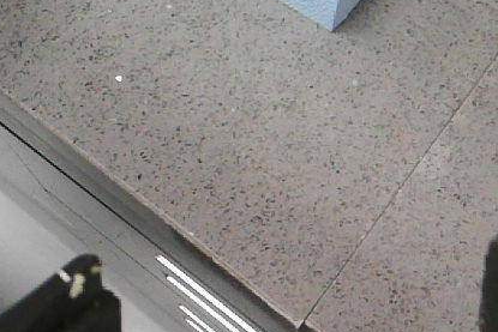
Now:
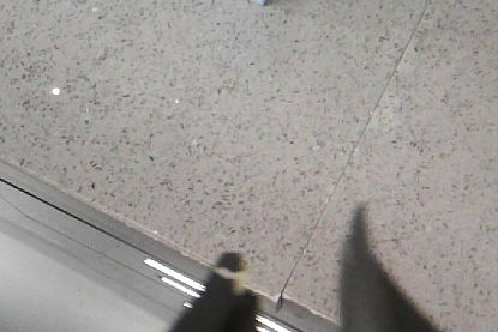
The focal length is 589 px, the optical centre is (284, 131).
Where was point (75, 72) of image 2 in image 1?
[140, 63]
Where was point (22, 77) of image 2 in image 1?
[89, 58]
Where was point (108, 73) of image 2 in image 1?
[172, 70]
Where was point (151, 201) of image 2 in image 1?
[193, 203]
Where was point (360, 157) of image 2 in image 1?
[403, 199]
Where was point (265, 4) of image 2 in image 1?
[334, 31]
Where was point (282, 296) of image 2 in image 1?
[305, 323]
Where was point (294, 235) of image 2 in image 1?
[326, 264]
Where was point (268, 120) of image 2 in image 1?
[318, 145]
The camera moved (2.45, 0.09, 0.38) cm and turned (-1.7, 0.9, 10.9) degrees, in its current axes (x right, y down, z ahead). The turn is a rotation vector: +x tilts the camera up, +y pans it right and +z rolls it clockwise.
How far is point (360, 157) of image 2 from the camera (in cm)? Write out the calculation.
In image 1: (403, 199)
Lens distortion: small
With the camera's turn undone = (403, 199) rotated by (1.7, -0.9, -10.9) degrees = (402, 159)
Parallax in x = 402 - 360 = 42 px
Pixels from centre = 402 - 284 = 118 px
Depth = (focal length * move right - pixels from centre * move ahead) / parallax = (589 * 2.45 - 118 * 0.38) / 42 = (1443.05 - 44.84) / 42 = 1398.21 / 42 = 33.3 cm
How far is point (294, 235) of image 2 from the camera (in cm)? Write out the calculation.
In image 1: (326, 264)
Lens distortion: small
With the camera's turn undone = (326, 264) rotated by (1.7, -0.9, -10.9) degrees = (339, 236)
Parallax in x = 339 - 294 = 45 px
Pixels from centre = 339 - 284 = 55 px
Depth = (focal length * move right - pixels from centre * move ahead) / parallax = (589 * 2.45 - 55 * 0.38) / 45 = (1443.05 - 20.9) / 45 = 1422.15 / 45 = 31.6 cm
